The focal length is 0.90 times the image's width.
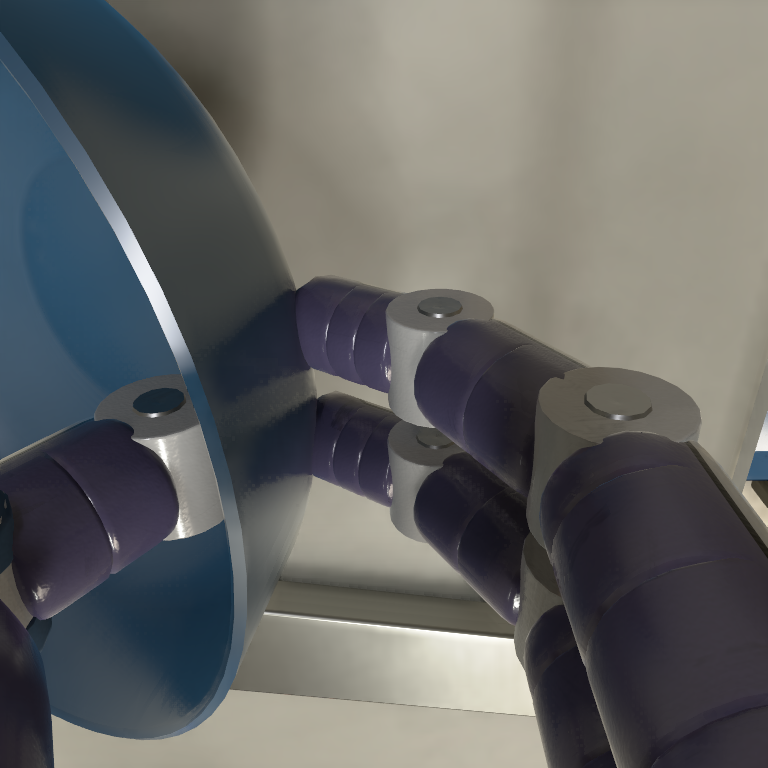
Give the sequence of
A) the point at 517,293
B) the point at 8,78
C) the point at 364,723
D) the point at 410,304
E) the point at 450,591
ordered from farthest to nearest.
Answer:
1. the point at 364,723
2. the point at 450,591
3. the point at 517,293
4. the point at 8,78
5. the point at 410,304

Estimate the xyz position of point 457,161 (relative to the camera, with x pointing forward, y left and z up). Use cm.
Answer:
(20.2, -2.1, 6.5)

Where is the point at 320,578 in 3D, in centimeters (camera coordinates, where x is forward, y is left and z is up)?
(28.5, 2.6, -8.0)

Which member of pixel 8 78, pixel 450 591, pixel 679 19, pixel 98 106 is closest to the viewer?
pixel 98 106

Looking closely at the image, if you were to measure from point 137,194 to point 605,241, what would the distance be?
16.7 centimetres

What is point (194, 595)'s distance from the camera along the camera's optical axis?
0.17 metres

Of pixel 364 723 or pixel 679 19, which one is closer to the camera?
pixel 679 19

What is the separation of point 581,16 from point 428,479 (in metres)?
0.14

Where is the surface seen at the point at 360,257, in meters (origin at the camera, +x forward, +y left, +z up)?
(0.216, 0.007, 0.039)

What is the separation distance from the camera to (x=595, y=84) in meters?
0.19

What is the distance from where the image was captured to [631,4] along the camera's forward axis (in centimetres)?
18.3

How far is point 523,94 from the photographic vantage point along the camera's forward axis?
0.635 feet

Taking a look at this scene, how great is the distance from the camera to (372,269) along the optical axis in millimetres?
218

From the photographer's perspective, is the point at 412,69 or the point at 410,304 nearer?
the point at 410,304

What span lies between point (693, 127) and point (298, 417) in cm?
15.6

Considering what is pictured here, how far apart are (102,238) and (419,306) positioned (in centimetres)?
9.6

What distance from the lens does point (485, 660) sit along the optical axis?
28.5 centimetres

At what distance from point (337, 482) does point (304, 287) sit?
0.04m

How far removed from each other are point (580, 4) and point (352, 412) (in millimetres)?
133

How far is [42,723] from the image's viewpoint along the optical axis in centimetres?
6.6

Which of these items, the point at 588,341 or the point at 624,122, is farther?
the point at 588,341

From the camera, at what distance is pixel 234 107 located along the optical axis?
0.19 m

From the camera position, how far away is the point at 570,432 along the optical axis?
0.07m
